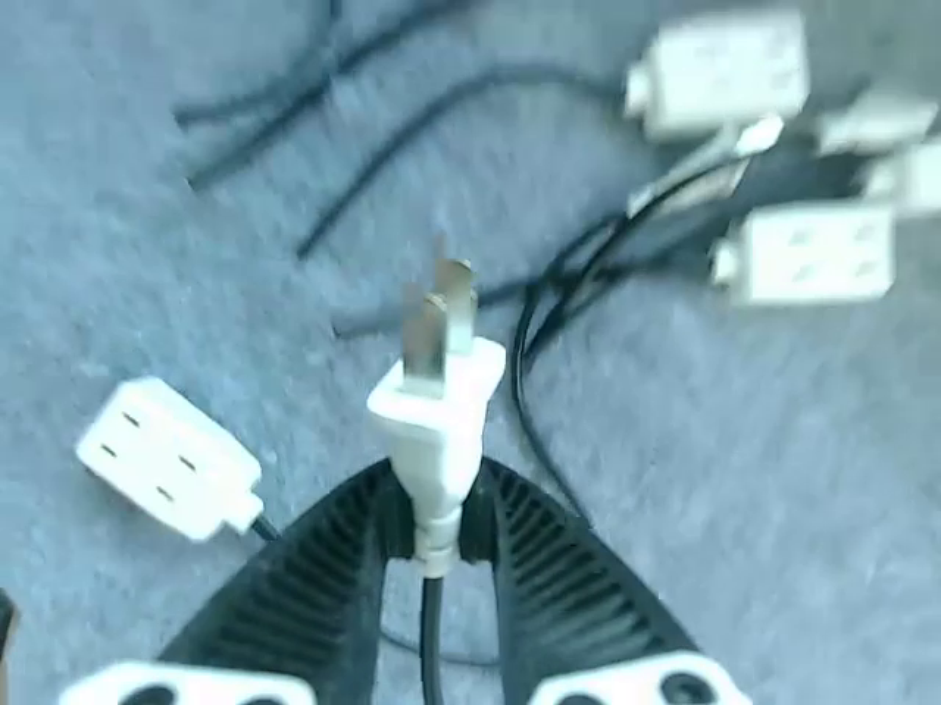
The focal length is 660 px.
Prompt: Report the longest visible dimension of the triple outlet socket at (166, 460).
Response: 2.3 inches.

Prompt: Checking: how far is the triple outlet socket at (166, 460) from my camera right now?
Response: 8.1 inches.

